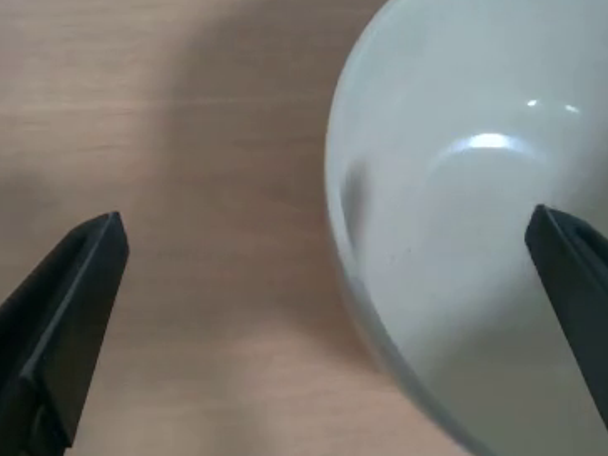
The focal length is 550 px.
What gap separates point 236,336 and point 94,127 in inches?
3.24

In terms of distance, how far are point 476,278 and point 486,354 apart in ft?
0.08

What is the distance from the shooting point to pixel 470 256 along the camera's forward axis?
6.87 inches

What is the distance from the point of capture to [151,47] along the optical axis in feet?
0.62

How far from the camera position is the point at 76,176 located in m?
0.17

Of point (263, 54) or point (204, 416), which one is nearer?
point (204, 416)

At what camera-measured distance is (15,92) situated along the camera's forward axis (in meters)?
0.18

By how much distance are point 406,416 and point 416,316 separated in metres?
0.03

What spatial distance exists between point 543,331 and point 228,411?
98 millimetres

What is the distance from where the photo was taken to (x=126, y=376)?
0.488 feet

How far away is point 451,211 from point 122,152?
107mm

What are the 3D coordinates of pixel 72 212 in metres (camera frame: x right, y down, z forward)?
(-0.070, -0.005, 0.165)

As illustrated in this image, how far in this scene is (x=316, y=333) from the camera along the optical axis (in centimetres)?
15.9

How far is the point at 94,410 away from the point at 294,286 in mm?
66

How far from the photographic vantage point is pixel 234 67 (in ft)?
0.63

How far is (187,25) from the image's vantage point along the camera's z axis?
0.641ft

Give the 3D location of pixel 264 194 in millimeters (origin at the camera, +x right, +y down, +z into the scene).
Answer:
(-13, -11, 175)

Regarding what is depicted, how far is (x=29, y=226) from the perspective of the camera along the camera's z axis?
0.16 meters

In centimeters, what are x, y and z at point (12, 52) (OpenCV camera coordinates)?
(-9.8, -5.9, 18.4)
